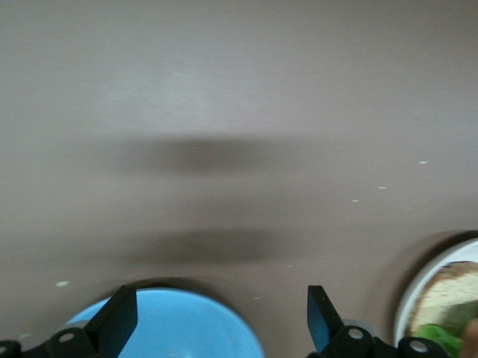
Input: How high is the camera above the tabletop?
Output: The camera is at 255 mm.
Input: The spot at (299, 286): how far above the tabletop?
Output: Its height is 0 mm.
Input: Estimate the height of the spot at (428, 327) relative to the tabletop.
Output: It's 27 mm up.
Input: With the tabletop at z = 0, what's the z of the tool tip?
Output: I'd estimate 105 mm.
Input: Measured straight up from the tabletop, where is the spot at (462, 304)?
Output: It's 23 mm up.
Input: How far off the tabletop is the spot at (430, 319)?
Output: It's 23 mm up.
